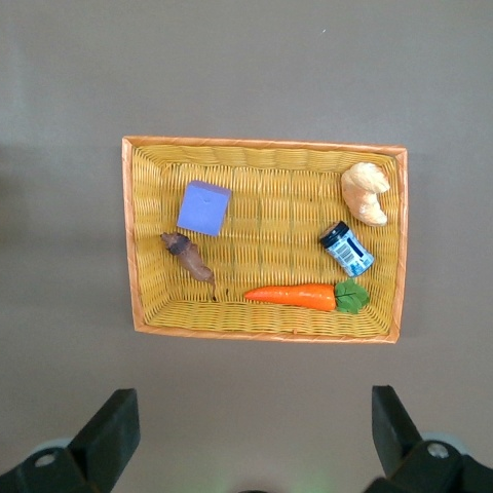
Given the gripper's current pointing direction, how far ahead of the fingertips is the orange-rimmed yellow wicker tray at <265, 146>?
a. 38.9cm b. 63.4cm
a.
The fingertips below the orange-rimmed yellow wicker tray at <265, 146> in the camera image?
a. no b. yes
b.
